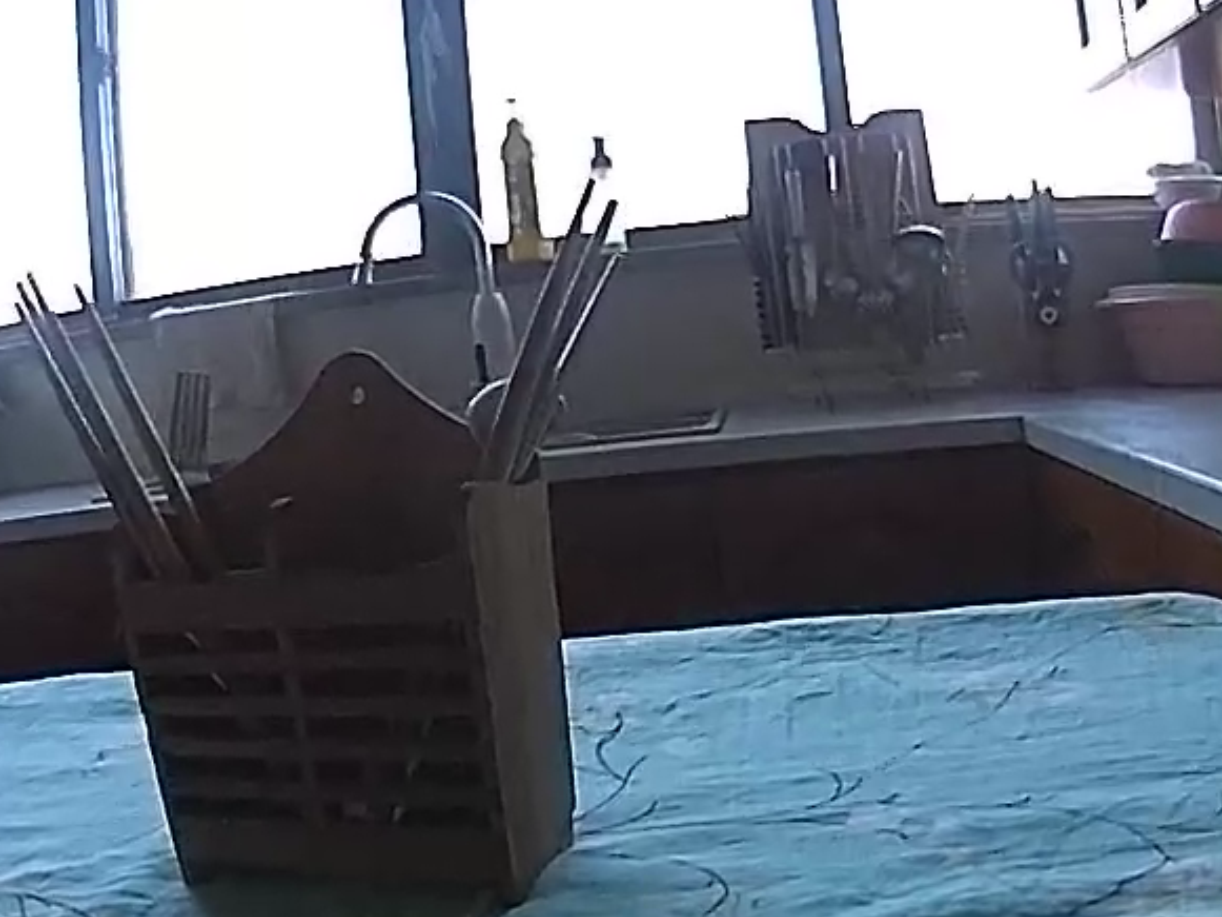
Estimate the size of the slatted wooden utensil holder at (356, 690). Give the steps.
Actual size ≈ 18.5 cm
Edges: (318, 378), (364, 877)
Size in the image = sqrt((364 - 318)^2 + (877 - 378)^2) = 501 px
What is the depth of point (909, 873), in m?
0.406
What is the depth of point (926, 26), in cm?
200.6
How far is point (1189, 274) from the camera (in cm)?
169.3
